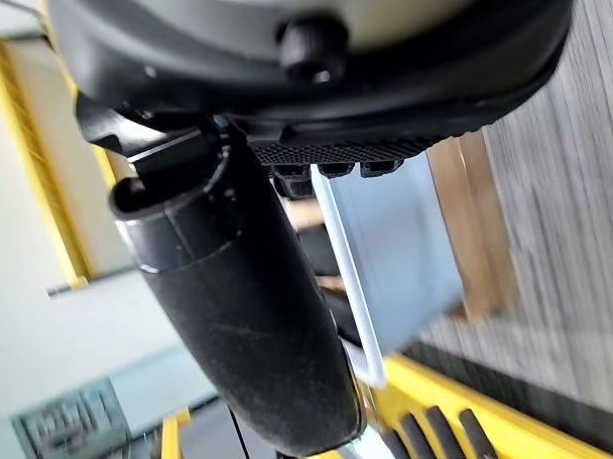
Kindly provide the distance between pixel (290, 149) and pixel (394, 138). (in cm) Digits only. 2.3
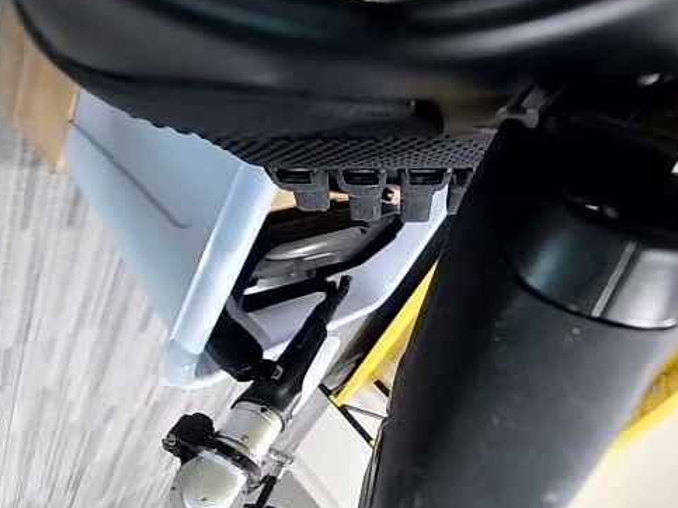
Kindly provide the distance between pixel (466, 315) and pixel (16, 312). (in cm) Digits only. 99.6
